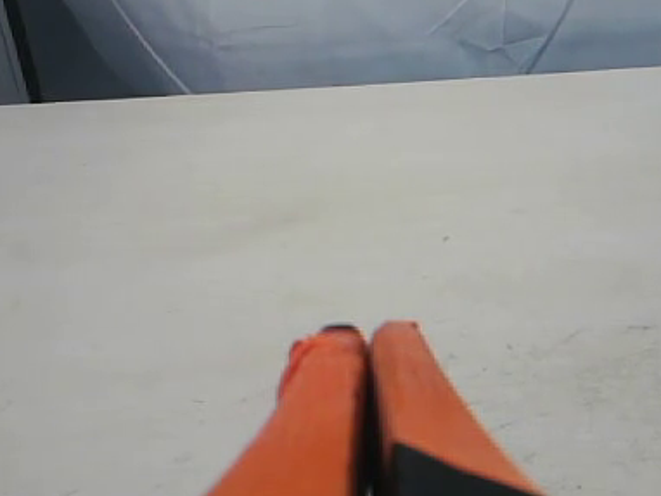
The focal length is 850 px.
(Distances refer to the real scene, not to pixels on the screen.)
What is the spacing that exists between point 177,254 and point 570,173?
0.257 m

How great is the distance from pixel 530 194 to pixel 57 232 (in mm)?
296

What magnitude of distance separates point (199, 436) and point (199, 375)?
1.53 inches

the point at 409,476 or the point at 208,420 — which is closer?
the point at 409,476

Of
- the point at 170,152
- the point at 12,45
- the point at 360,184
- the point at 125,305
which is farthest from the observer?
the point at 12,45

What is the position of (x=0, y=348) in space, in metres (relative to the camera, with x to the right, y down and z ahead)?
(-0.167, 0.050, 0.447)

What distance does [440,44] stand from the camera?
0.742m

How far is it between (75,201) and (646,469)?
0.381 m

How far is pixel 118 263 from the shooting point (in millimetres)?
503

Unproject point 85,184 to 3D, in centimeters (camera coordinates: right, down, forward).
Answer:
(-16.6, -4.4, 58.3)

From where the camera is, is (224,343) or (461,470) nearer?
(461,470)

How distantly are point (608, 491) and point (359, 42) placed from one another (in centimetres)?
48.7

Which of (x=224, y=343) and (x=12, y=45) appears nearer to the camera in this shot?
(x=224, y=343)

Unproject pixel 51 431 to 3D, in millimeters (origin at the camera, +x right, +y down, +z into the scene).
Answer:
(-124, 81, 397)

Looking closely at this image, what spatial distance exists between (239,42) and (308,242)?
302 mm

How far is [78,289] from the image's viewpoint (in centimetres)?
48.5

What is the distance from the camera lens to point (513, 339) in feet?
1.395

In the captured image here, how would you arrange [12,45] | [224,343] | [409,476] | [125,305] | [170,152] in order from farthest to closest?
1. [12,45]
2. [170,152]
3. [125,305]
4. [224,343]
5. [409,476]

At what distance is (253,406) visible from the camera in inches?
15.75

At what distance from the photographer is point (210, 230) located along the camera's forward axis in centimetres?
52.4

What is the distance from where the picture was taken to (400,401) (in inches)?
3.71

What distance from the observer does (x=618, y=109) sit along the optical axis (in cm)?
62.8

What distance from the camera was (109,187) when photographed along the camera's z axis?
22.69 inches
